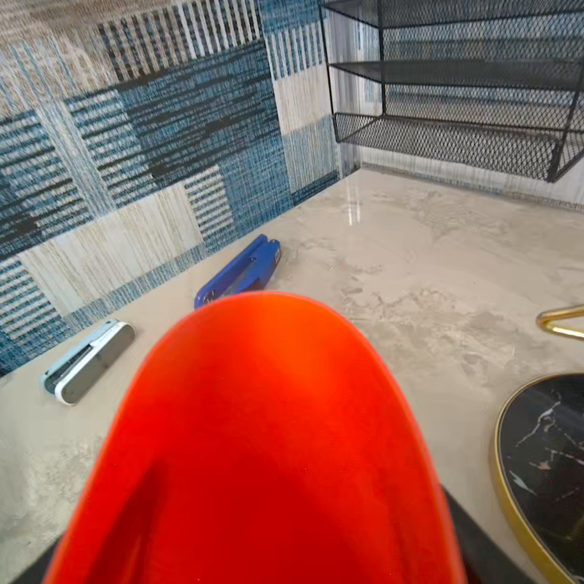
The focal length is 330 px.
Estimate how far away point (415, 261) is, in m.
0.42
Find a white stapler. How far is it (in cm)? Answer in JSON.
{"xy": [89, 361], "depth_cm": 36.9}
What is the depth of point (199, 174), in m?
0.56
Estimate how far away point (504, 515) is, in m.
0.07
